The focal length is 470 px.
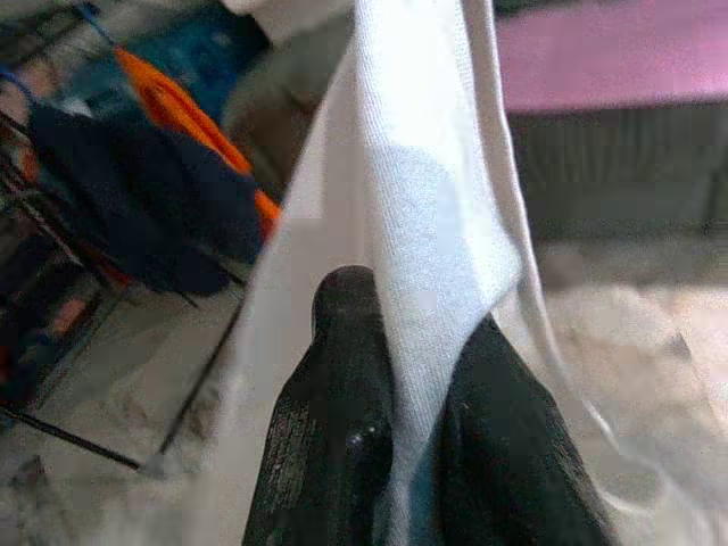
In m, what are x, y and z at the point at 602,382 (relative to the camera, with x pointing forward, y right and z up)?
(0.827, 0.430, -0.200)

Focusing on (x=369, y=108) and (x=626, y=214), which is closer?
(x=369, y=108)

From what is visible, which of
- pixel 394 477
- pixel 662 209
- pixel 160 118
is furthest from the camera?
pixel 662 209

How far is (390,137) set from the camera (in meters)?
0.074

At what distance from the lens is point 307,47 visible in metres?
0.897

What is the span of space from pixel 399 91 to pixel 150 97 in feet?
2.251

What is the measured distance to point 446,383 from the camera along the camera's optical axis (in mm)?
61

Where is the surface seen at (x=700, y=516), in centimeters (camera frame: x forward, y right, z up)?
(65.4, 48.0, -35.0)

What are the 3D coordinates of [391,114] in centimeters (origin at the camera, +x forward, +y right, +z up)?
(7.6, 0.5, 2.6)

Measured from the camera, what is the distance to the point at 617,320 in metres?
0.889

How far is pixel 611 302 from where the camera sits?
3.006ft

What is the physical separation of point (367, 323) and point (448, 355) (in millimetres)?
12

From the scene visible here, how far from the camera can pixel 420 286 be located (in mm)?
64

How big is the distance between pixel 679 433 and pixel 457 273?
2.844 ft

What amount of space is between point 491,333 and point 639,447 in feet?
2.771

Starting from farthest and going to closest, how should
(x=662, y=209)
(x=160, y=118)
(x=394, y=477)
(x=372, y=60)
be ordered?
(x=662, y=209) > (x=160, y=118) > (x=372, y=60) > (x=394, y=477)

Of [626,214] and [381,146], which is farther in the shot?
[626,214]

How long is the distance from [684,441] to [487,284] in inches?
33.63

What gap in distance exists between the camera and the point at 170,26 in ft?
3.340

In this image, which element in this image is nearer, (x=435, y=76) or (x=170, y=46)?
(x=435, y=76)

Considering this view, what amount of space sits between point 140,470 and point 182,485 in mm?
107

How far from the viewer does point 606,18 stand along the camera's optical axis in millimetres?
822

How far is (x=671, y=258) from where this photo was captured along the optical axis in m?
0.922
